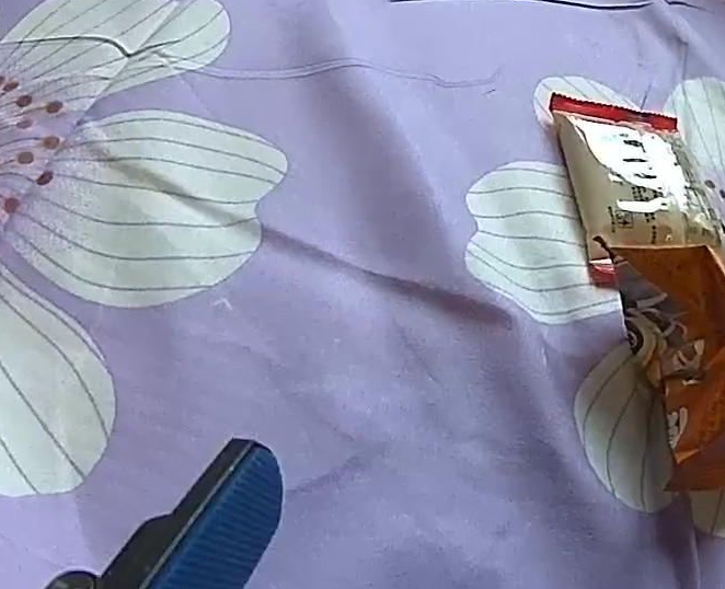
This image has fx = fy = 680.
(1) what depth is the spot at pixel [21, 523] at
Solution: approximately 6.0 in
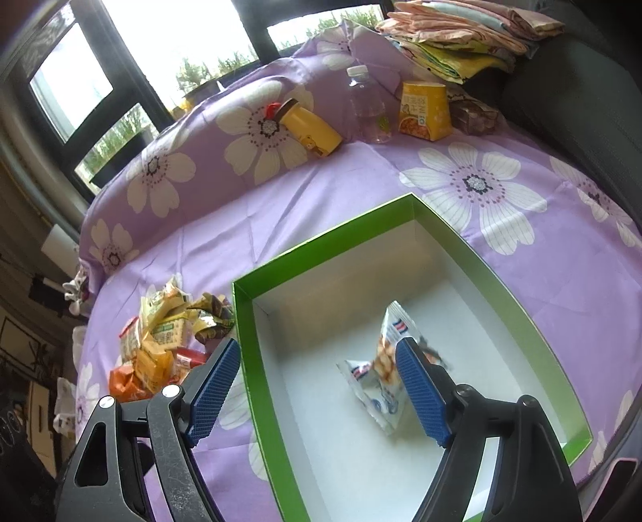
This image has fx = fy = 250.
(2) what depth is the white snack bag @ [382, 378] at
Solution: approximately 6.6 in
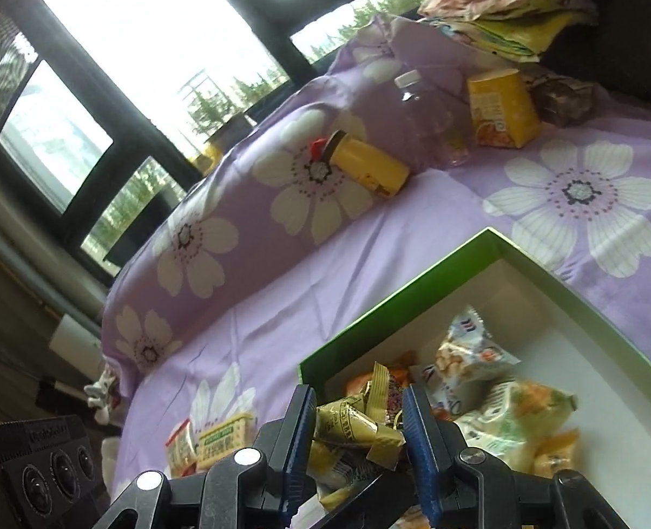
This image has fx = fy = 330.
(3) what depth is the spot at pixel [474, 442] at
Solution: approximately 6.5 in
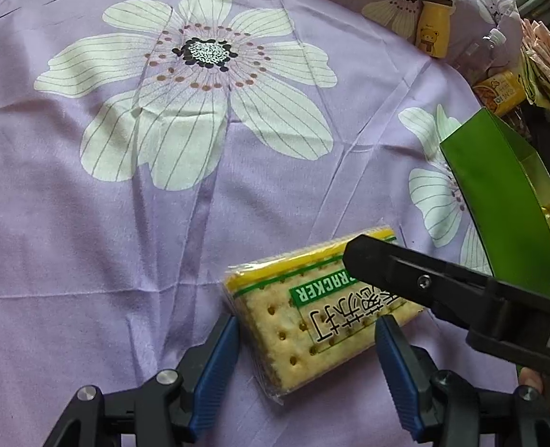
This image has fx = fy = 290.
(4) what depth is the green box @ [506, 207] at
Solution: approximately 8.1 in
